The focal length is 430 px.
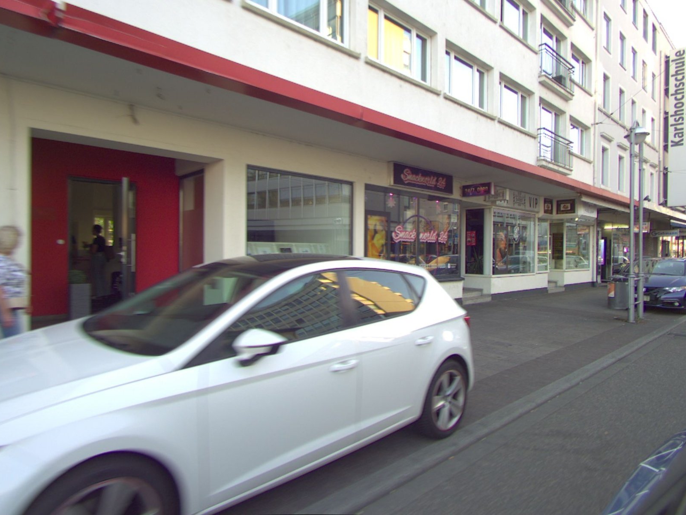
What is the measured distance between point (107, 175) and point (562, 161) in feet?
53.4

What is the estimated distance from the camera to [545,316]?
10145mm

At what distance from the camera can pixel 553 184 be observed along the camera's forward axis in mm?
13433

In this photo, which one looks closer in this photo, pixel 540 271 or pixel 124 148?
pixel 124 148

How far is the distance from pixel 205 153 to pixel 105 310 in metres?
3.94

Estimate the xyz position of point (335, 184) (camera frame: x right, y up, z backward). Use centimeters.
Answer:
(-19, 153, -933)

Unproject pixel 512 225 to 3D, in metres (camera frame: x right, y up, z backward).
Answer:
(6.05, 1.10, -15.76)

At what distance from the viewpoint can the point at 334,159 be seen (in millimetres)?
8359

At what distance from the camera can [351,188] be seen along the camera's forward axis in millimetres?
8876

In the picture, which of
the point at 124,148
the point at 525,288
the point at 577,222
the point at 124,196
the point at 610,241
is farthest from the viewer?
the point at 610,241

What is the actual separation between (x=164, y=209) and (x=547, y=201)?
12.8 metres

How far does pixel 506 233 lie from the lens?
13.8m

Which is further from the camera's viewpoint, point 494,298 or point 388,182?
point 494,298

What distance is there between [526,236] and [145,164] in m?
12.5

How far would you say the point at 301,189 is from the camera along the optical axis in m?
10.1

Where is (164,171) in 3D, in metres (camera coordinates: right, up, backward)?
(-3.42, 1.59, -7.92)

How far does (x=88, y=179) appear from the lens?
7013 millimetres

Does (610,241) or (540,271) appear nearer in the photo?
(540,271)

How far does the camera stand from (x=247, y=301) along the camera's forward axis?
3.86m

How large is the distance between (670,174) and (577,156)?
17.3 m

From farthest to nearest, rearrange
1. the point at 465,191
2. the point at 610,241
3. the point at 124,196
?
the point at 610,241
the point at 465,191
the point at 124,196

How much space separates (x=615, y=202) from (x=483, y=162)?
382 inches

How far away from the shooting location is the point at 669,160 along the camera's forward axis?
3045cm
